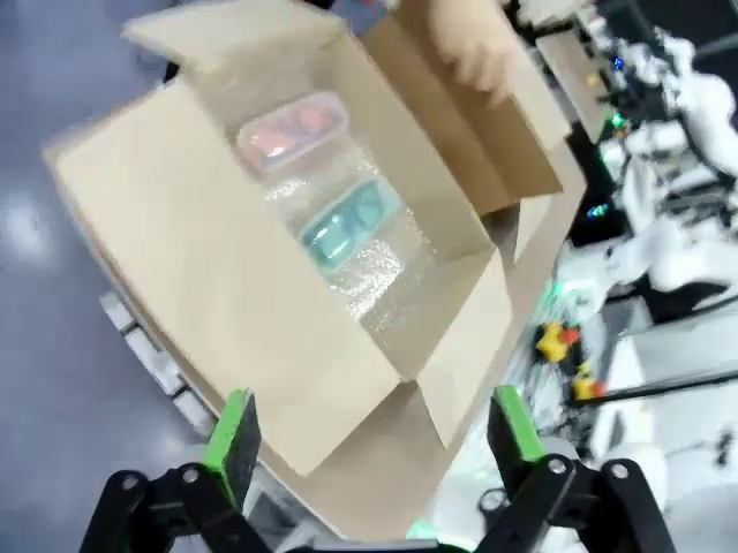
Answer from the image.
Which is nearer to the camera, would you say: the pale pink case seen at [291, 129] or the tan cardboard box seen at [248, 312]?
The closer one is the tan cardboard box.
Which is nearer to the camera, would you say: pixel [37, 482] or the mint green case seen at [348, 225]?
The closer one is the mint green case seen at [348, 225].
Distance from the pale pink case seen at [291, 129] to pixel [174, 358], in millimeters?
300 mm
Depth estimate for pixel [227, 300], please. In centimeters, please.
Around 31.8 cm.
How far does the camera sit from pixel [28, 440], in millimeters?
Pixel [28, 440] sits about 785 mm away.
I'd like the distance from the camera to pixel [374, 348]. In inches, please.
Somewhere near 14.8 in.
